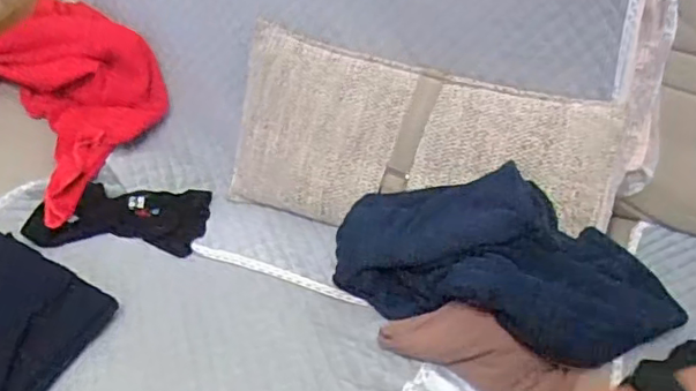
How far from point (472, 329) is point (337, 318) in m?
0.205

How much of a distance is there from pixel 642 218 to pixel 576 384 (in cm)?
34.4

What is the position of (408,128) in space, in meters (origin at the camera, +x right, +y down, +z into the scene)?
(0.094, -0.105, 1.031)

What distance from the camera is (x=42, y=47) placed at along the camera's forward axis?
1.317m

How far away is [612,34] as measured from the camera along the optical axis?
1.003 m

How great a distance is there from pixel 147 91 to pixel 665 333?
99.7cm

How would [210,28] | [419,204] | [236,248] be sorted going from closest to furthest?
[419,204], [236,248], [210,28]

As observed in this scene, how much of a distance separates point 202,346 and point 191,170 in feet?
1.344

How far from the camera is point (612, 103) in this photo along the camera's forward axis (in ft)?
3.330

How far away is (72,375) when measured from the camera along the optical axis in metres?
0.920

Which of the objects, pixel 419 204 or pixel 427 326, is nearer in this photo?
pixel 427 326

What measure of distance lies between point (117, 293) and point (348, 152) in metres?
0.429

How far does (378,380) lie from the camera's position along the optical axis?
2.846ft

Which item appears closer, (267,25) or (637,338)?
(637,338)

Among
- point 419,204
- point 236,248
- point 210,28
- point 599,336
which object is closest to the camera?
point 599,336

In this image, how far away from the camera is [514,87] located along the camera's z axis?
1046mm

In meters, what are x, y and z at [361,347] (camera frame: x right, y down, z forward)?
(0.019, 0.209, 0.912)

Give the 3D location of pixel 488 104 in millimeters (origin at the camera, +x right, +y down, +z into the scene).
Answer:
(216, -140, 1008)

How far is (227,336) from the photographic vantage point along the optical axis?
96.7cm

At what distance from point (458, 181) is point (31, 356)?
0.666 metres

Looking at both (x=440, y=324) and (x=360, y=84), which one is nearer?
(x=440, y=324)

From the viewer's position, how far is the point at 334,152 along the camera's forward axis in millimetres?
1078

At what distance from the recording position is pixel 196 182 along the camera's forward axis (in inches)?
49.01
